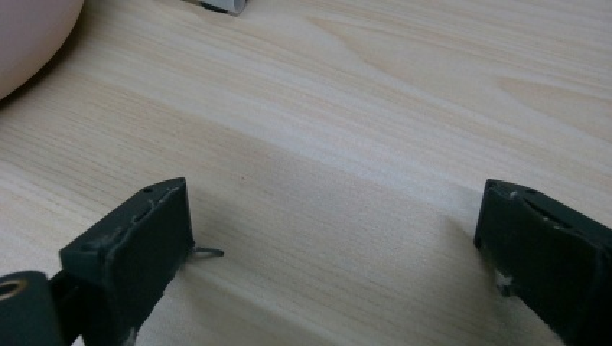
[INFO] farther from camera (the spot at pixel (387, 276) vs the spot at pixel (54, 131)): The spot at pixel (54, 131)
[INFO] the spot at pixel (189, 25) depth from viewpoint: 14.8cm
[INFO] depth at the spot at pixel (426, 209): 10.5cm
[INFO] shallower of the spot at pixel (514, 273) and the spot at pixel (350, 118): The spot at pixel (514, 273)
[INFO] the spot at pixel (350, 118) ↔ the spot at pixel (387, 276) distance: 5.9cm
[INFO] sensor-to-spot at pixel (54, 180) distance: 11.0cm
